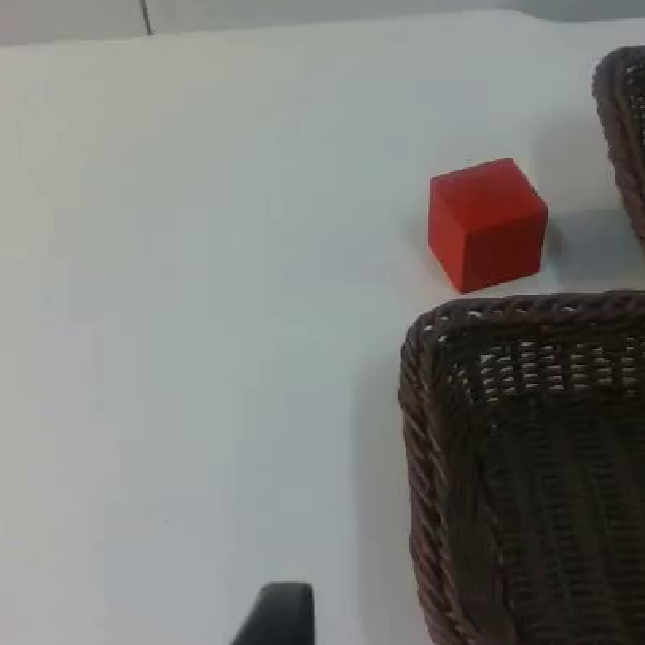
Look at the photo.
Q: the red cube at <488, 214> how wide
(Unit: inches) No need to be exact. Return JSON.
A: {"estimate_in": 3}
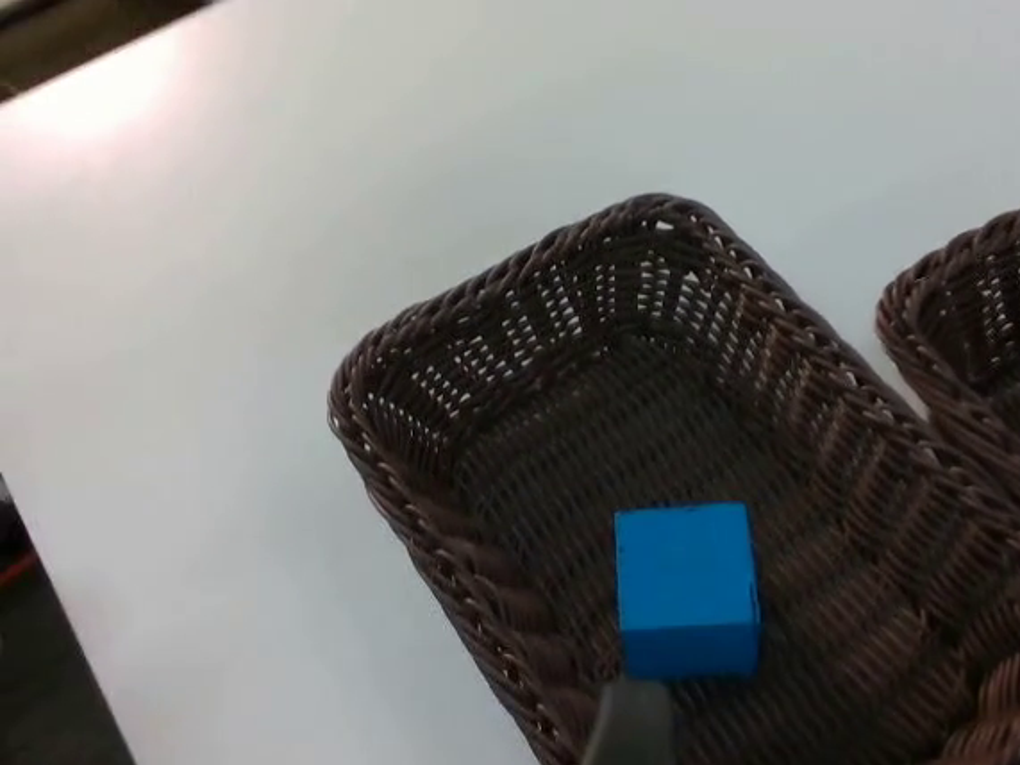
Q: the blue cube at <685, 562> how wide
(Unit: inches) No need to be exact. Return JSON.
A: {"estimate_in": 2}
